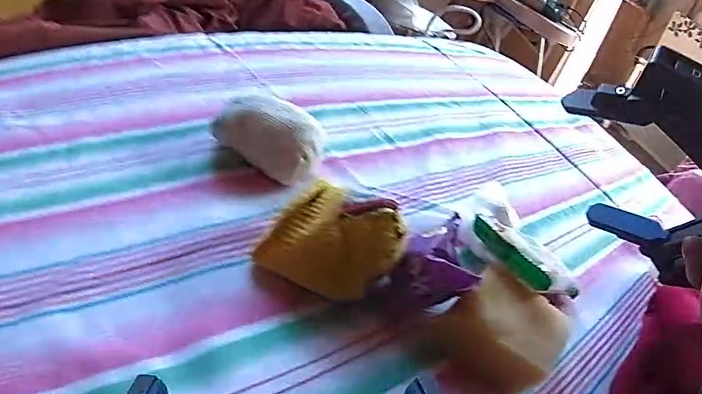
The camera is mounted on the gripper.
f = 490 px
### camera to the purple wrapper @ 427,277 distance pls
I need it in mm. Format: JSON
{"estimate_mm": 255}

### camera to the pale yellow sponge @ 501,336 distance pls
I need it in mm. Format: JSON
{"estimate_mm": 234}

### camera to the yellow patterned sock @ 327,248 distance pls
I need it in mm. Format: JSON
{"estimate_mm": 256}

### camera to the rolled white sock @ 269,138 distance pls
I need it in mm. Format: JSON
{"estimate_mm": 314}

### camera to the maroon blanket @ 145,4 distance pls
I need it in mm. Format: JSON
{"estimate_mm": 529}

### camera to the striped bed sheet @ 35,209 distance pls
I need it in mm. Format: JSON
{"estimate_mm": 262}

